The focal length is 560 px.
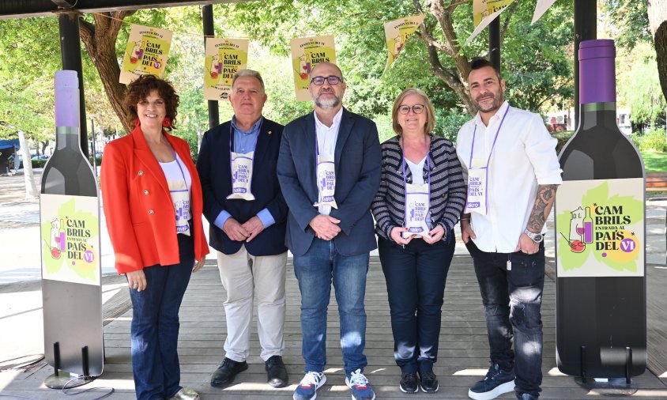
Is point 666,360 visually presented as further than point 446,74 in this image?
No

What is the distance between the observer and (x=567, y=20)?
17453 millimetres

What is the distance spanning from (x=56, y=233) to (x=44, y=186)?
0.31 m

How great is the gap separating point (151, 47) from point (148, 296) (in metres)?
2.57

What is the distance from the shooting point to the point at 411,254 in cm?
309

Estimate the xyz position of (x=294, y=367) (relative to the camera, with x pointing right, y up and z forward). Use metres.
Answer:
(-0.26, -1.10, 3.65)

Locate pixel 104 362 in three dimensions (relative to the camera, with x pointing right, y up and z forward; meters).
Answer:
(-1.56, -1.11, 3.80)

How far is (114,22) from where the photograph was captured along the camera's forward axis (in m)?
6.17

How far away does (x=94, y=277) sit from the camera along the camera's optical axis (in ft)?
11.3

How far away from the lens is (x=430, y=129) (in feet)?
10.3

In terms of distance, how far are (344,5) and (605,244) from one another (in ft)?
26.8

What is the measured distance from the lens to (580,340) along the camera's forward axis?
3.27 m

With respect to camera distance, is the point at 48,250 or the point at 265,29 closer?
the point at 48,250

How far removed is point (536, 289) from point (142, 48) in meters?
3.59

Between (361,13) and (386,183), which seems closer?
(386,183)

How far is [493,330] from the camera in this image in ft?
10.4

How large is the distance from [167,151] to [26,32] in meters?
7.23

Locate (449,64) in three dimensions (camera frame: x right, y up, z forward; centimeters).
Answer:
(305, 357, 1471)

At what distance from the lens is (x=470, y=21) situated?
1194 cm

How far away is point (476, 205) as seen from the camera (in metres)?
2.96

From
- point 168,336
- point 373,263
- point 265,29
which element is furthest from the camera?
point 265,29

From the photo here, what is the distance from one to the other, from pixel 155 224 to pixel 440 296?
62.7 inches

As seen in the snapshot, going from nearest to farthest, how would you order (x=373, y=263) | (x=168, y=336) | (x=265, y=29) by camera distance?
1. (x=168, y=336)
2. (x=373, y=263)
3. (x=265, y=29)
